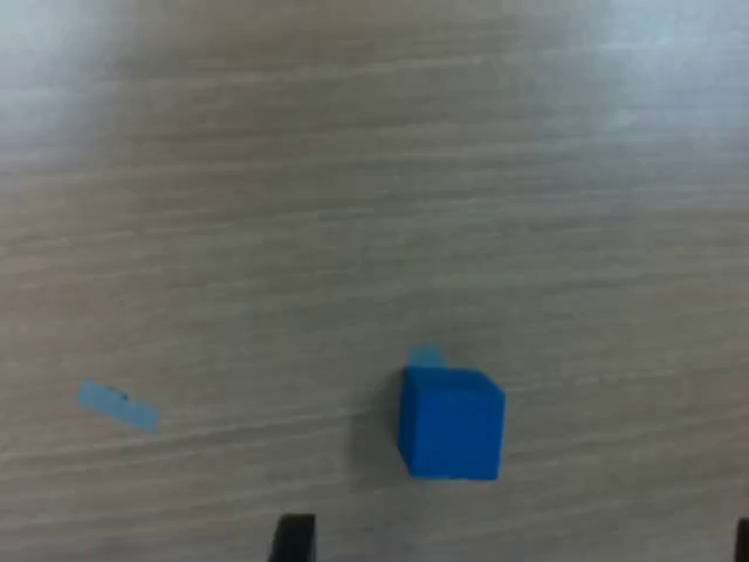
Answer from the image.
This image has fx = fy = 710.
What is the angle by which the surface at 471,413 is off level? 4°.
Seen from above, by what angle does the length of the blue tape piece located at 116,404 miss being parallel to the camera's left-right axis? 26°.
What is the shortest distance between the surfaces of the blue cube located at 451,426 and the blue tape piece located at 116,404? 71 mm.
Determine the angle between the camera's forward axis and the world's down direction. 11°.
